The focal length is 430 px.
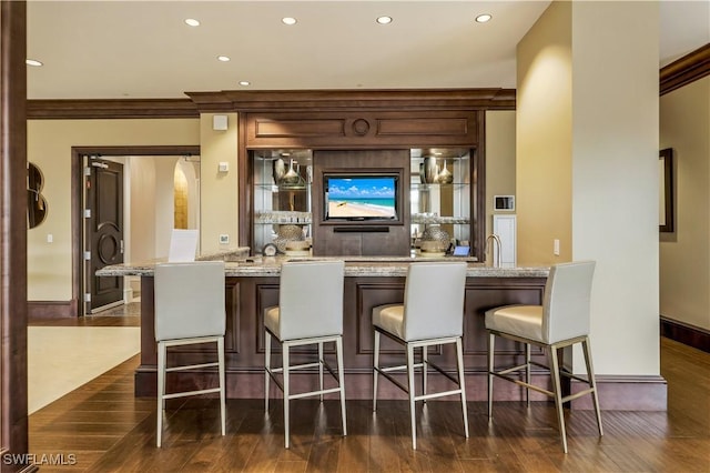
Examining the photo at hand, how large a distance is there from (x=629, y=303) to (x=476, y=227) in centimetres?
246

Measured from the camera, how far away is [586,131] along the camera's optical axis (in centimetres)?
288

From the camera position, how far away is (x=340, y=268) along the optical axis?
2.55 m

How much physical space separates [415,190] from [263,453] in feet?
12.5

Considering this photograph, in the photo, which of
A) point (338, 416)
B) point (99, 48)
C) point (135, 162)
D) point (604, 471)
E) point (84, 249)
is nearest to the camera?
point (604, 471)

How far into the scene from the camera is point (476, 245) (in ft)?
17.3

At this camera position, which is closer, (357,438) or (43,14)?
(357,438)

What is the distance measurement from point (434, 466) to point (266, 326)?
1280 millimetres

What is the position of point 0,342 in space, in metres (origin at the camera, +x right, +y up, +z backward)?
(-1.63, -0.49, -1.97)

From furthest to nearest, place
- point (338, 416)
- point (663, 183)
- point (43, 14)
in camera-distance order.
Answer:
point (663, 183) > point (43, 14) > point (338, 416)

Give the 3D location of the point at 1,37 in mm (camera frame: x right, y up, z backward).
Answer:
(-1626, 916, -1976)

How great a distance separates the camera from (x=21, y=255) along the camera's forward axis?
81.9 inches

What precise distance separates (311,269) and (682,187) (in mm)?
4233

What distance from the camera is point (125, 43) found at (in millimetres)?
3824

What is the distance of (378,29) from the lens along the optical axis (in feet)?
11.6

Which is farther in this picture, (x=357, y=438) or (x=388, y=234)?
(x=388, y=234)

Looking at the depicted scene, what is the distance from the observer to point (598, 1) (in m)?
2.86

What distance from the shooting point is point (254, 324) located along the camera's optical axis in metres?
3.05

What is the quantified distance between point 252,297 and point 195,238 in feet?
1.86

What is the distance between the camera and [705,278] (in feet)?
13.9

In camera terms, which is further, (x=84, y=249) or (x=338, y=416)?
(x=84, y=249)

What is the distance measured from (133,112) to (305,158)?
2.42 meters

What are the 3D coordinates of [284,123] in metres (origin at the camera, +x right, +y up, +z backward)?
(-0.87, 1.38, -5.28)
